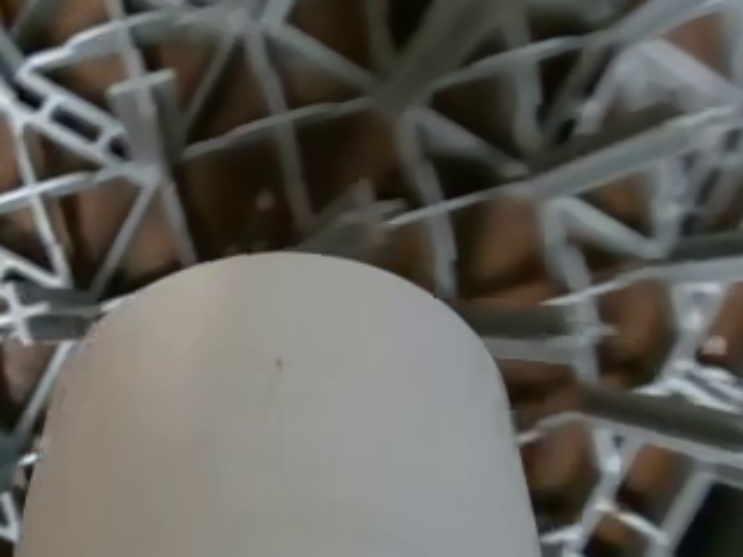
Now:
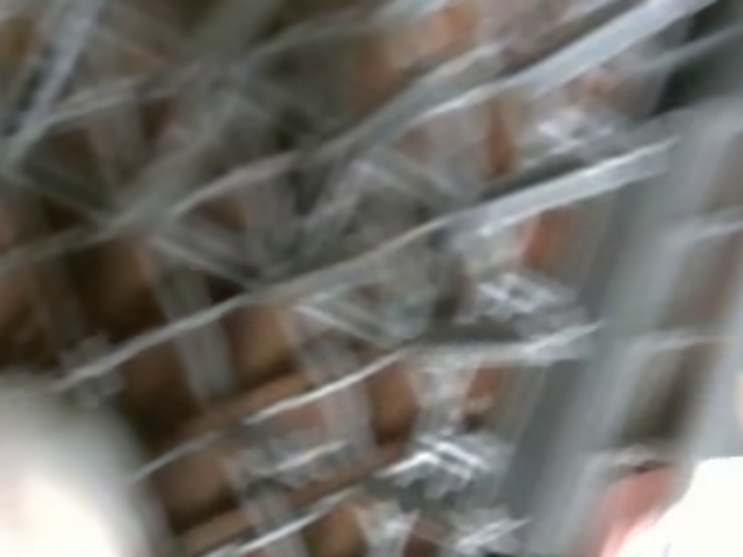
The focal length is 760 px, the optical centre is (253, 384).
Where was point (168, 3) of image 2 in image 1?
out of view
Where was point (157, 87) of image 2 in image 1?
out of view
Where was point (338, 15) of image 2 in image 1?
out of view
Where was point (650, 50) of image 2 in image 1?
out of view
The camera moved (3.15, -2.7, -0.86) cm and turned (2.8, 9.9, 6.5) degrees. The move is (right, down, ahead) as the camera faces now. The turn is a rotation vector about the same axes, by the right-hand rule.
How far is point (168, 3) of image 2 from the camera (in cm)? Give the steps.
In image 1: out of view, so can't triangulate
Depth by eye ~ 24.5 cm
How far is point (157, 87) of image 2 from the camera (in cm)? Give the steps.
In image 1: out of view, so can't triangulate
Depth by eye ~ 24.8 cm
